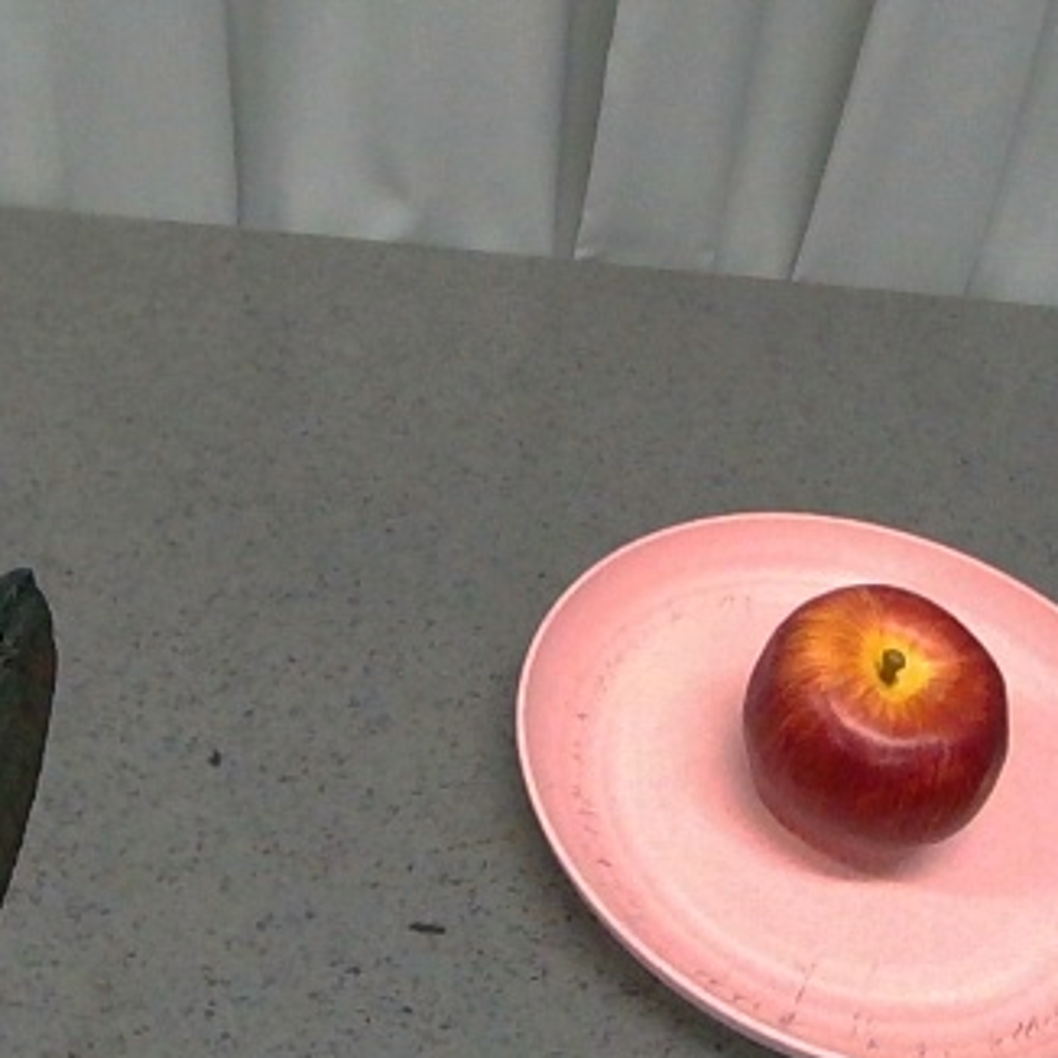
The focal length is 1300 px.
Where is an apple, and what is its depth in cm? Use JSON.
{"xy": [877, 728], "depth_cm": 37.8}
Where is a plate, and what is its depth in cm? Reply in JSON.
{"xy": [1030, 949], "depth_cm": 39.1}
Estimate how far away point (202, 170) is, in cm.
75.2
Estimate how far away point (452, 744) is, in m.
0.451
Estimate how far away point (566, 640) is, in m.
0.465
